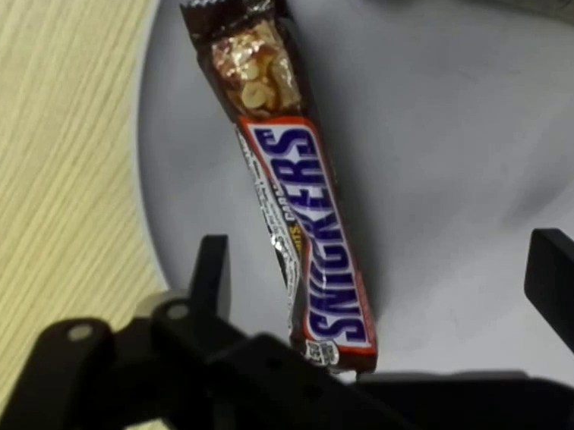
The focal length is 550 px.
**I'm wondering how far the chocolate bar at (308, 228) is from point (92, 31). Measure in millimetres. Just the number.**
104

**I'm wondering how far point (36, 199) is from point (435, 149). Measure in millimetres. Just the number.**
151

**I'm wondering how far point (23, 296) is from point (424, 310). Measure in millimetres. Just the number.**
162

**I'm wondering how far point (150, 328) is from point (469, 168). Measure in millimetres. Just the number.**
124

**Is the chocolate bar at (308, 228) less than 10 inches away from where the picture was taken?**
yes

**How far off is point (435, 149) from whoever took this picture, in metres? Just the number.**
0.19

